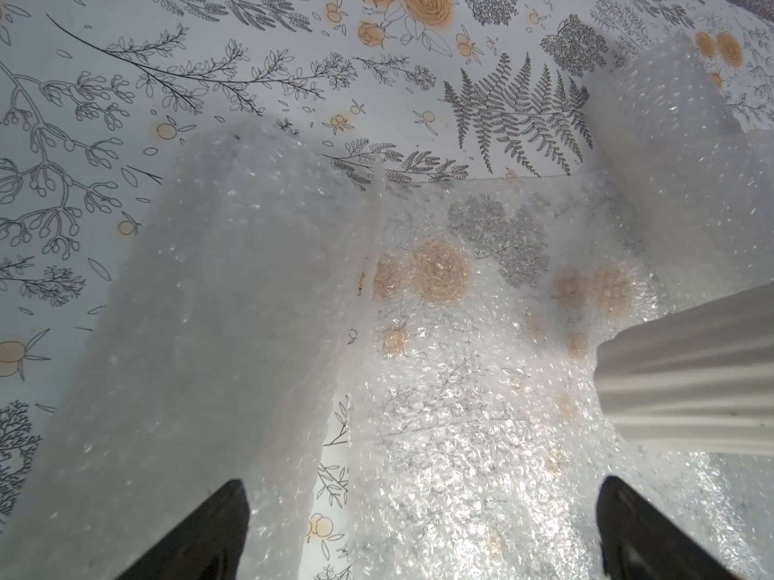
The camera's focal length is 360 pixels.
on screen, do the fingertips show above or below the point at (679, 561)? Above
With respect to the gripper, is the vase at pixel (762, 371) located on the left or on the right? Right
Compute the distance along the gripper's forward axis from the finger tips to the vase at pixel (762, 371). Approx. 39 mm
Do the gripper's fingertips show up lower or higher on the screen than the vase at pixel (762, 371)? Lower
